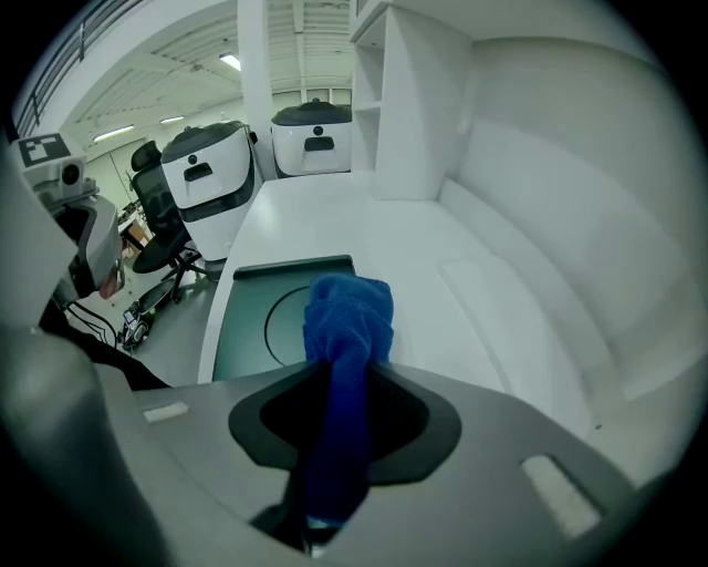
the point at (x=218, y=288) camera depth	244 mm.
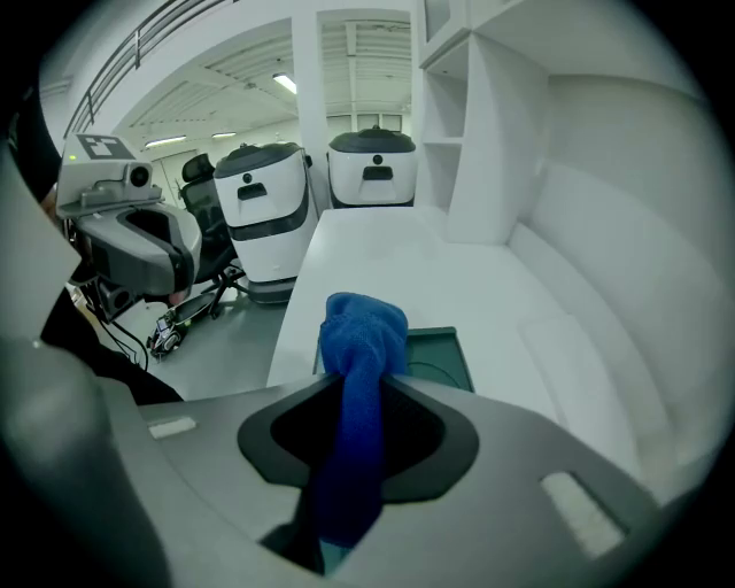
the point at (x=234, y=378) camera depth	909 mm.
